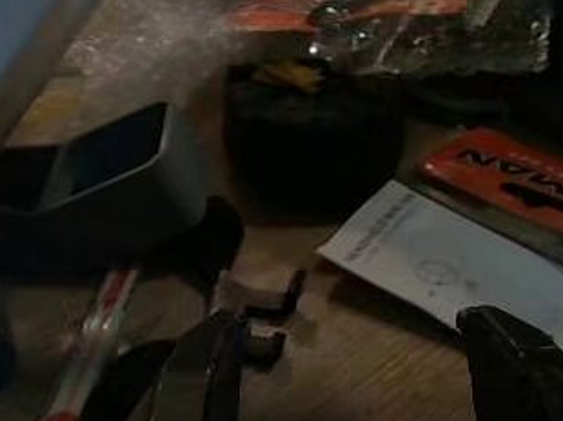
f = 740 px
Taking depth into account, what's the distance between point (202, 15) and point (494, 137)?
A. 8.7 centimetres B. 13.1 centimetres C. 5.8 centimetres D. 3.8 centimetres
B
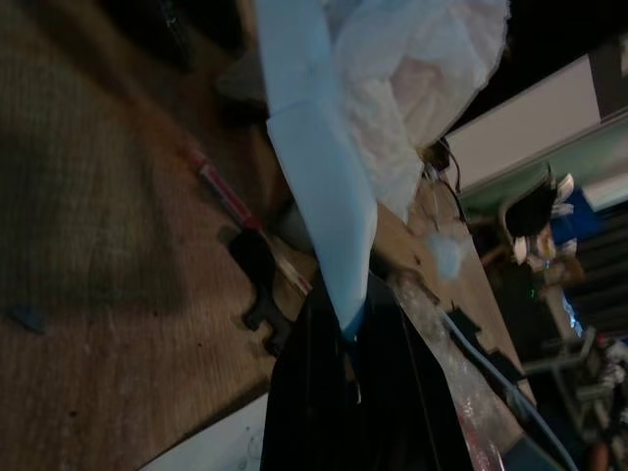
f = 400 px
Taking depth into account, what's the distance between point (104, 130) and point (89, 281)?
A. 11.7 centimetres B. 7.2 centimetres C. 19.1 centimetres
B
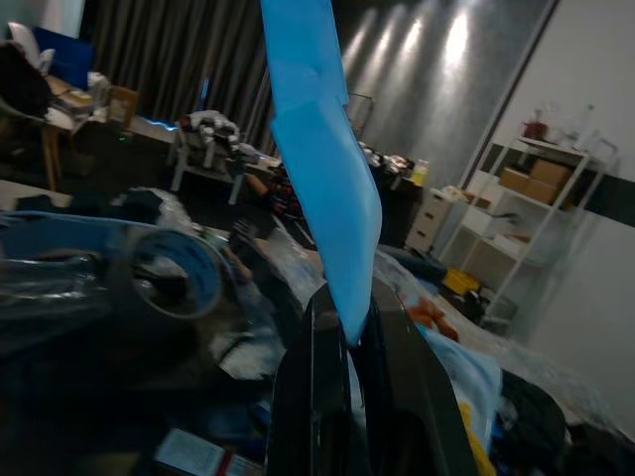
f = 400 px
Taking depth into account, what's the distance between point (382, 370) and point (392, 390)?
0.5 centimetres
